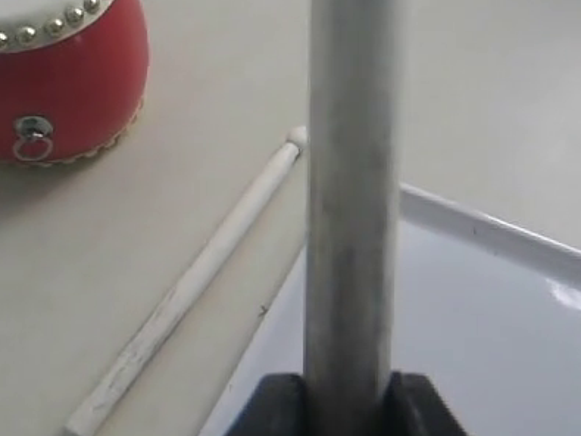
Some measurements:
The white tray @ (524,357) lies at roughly 0.381 m from the camera.
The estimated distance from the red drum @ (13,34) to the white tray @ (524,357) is 0.311 m.
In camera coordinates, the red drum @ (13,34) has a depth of 0.379 m.
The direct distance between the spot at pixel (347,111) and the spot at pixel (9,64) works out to 0.330 m.
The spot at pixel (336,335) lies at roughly 0.101 m from the camera.
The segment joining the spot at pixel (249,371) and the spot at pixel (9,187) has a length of 0.188 m.
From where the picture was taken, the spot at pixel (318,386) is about 0.103 m away.
